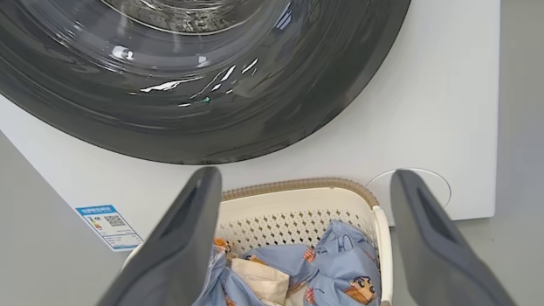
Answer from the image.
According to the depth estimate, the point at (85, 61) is 445 millimetres from the camera.
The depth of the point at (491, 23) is 358 millimetres.
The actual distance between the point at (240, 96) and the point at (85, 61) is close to 168 millimetres.
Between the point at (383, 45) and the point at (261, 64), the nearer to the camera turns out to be the point at (383, 45).
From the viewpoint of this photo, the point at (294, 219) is 554 millimetres away.
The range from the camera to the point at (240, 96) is 412 millimetres.
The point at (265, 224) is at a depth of 566 millimetres.
